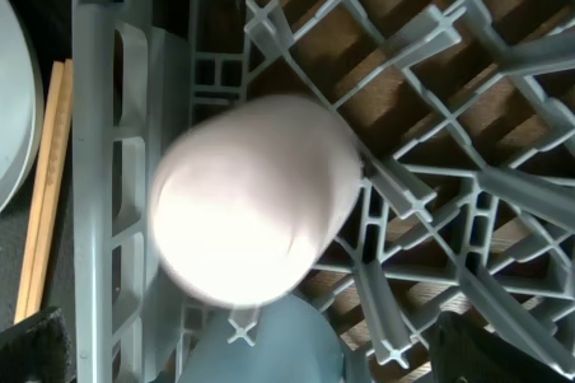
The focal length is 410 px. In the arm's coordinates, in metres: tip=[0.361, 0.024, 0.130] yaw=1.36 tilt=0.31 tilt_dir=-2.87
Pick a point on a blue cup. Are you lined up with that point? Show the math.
Blue cup: pixel (274, 358)
Spot straight below the gripper: (258, 278)
Gap right in the picture ≈ 0.002 m
Gap up in the picture ≈ -0.050 m
Picture right, in the arm's axes = (cos(yaw), sin(yaw)) = (cos(1.36), sin(1.36)) = (0.209, 0.978)
Picture up, in the arm's axes = (-sin(yaw), cos(yaw)) = (-0.978, 0.209)
Move = gap right × picture right + gap up × picture up = 0.002 × (0.209, 0.978) + (-0.050) × (-0.978, 0.209) = (0.049, -0.008) m
New position = tip + move = (0.361, 0.024) + (0.049, -0.008) = (0.410, 0.016) m
Length of the move = √(0.049² + (-0.008)²) = 0.050 m
Lined up (within 0.02 m)? 0.050 ≥ 0.02, so no
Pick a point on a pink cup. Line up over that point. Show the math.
Pink cup: pixel (253, 199)
Spot straight below the gripper: (258, 278)
Gap right in the picture ≈ -0.002 m
Gap up in the picture ≈ 0.024 m
Picture right, in the arm's axes = (cos(yaw), sin(yaw)) = (cos(1.36), sin(1.36)) = (0.209, 0.978)
Picture up, in the arm's axes = (-sin(yaw), cos(yaw)) = (-0.978, 0.209)
Move = gap right × picture right + gap up × picture up = -0.002 × (0.209, 0.978) + 0.024 × (-0.978, 0.209) = (-0.024, 0.003) m
New position = tip + move = (0.361, 0.024) + (-0.024, 0.003) = (0.337, 0.027) m
Length of the move = √((-0.024)² + 0.003²) = 0.024 m
Lined up already (within 0.02 m)? 0.024 ≥ 0.02, so no
